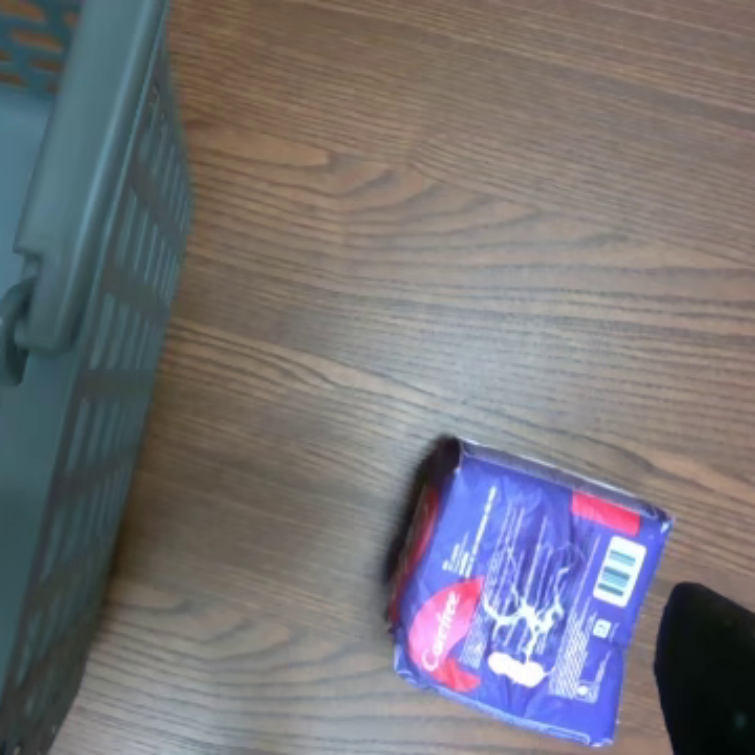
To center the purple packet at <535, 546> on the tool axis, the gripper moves 126 millimeters to the right and 157 millimeters down.
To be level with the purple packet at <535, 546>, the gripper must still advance 204 millimeters.
